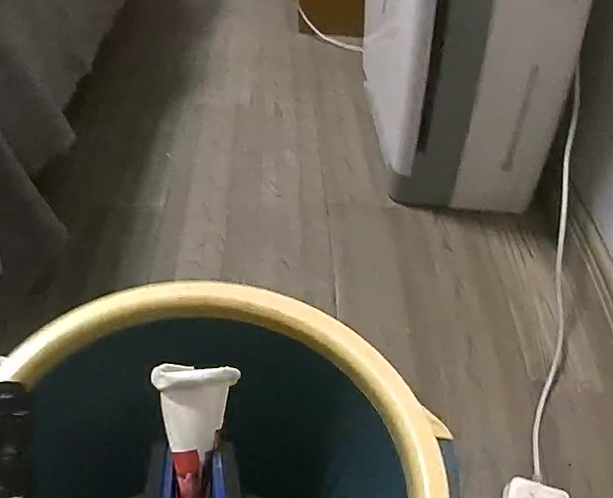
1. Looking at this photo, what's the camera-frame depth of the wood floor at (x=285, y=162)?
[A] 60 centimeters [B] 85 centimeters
[B]
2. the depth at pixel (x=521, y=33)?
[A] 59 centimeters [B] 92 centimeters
[A]
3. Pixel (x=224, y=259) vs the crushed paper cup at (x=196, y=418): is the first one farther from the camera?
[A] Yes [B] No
[A]
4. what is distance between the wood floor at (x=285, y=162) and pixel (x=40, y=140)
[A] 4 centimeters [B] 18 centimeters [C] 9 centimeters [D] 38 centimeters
[D]
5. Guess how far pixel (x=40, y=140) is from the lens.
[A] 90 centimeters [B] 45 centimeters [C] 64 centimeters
[C]
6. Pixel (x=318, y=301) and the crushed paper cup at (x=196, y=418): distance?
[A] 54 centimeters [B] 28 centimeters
[A]
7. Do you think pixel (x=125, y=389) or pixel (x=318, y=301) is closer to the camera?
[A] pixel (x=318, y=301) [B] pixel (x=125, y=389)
[B]
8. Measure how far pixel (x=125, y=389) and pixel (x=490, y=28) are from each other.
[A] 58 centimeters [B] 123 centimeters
[A]
